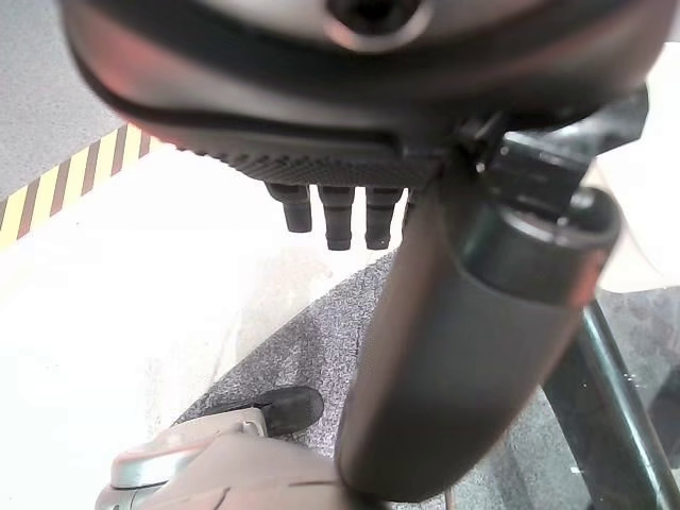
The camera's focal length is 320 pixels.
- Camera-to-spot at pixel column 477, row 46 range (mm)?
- Looks like 50mm.
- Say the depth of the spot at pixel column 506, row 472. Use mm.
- That's 552mm.
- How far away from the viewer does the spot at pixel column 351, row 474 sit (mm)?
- The camera is 126mm from the spot at pixel column 351, row 474.
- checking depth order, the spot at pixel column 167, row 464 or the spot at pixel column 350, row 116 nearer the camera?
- That would be the spot at pixel column 350, row 116.
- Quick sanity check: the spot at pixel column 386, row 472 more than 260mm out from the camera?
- No.
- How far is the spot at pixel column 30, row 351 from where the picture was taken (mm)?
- Roughly 533mm.
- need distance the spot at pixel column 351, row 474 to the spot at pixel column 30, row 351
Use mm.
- 681mm
